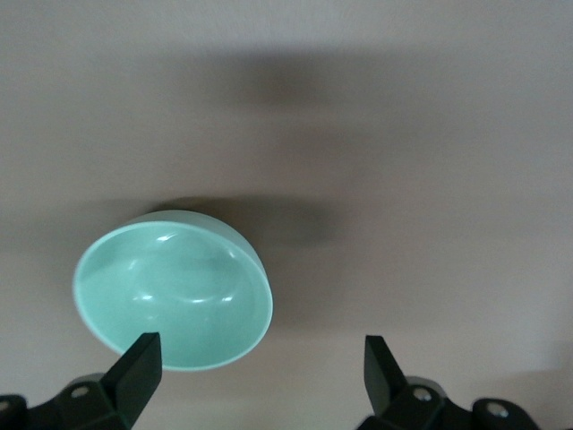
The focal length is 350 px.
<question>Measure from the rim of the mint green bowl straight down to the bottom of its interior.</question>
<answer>About 4.7 cm</answer>
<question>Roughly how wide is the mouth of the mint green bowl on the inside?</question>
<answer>About 12.9 cm</answer>
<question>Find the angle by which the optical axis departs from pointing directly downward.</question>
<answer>About 28°</answer>
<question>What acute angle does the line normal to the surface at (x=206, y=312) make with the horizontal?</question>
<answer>About 47°</answer>
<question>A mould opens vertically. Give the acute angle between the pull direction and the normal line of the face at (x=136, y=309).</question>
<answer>About 55°</answer>
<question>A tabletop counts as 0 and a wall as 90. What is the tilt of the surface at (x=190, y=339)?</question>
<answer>About 61°</answer>
